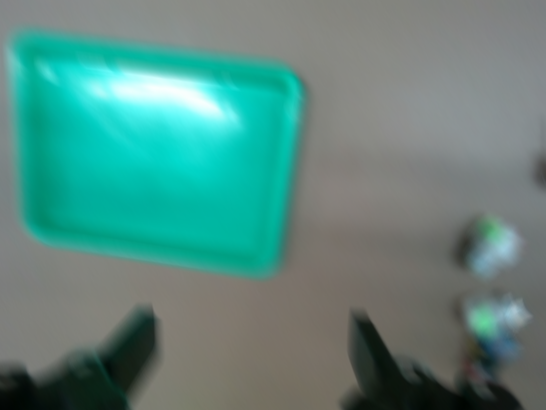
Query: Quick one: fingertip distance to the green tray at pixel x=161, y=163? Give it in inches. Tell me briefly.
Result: It measures 12.2 inches.
